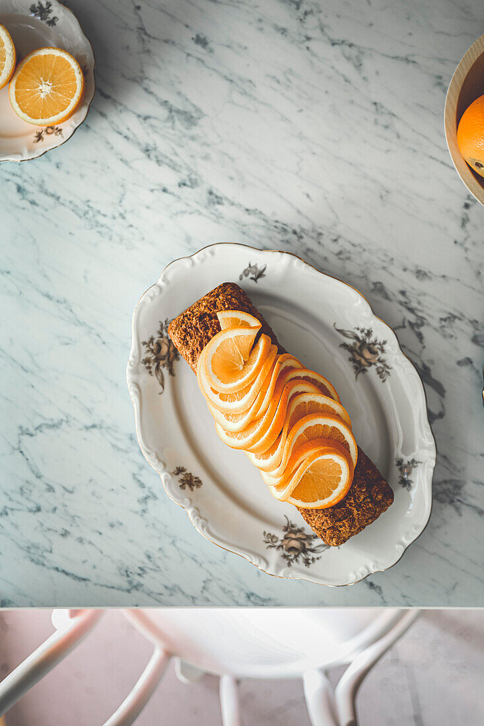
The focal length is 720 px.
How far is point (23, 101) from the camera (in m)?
0.72
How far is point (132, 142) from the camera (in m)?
0.76
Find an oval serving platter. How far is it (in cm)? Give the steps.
Position in the image: (324, 350)
Endpoints: (175, 261), (385, 568)
Size in the image = sqrt((385 - 175)^2 + (568 - 261)^2) = 372 px
True size: about 36.9 cm
Distance = focal length * true size / size in the image = 720 * 36.9 / 372 = 71.4 cm
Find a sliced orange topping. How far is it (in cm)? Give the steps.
Position in the image: (276, 414)
Endpoints: (217, 313), (341, 499)
Size in the image = sqrt((341 - 217)^2 + (499 - 313)^2) = 224 px
True size: about 20.0 cm
Distance = focal length * true size / size in the image = 720 * 20.0 / 224 = 64.3 cm
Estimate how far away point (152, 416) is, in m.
0.72
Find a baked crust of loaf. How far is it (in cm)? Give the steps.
Position in the image: (366, 472)
Endpoints: (196, 302), (366, 524)
Size in the image = sqrt((366 - 196)^2 + (524 - 302)^2) = 280 px
True size: about 26.7 cm
Distance = focal length * true size / size in the image = 720 * 26.7 / 280 = 68.7 cm
